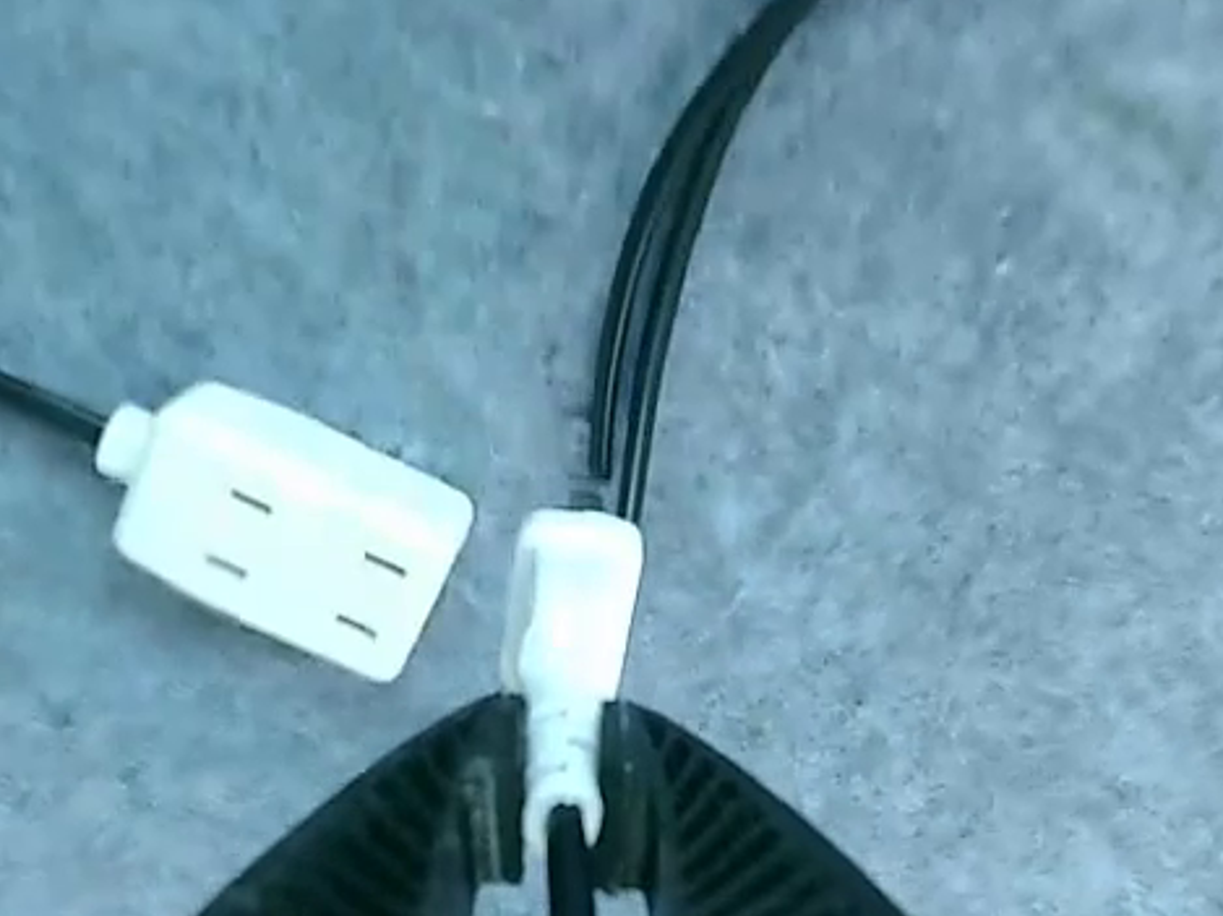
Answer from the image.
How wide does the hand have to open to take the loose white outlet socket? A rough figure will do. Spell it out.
Thirty-four millimetres.
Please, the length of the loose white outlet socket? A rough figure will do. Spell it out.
Fifty-eight millimetres.
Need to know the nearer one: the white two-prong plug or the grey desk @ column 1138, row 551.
The white two-prong plug.
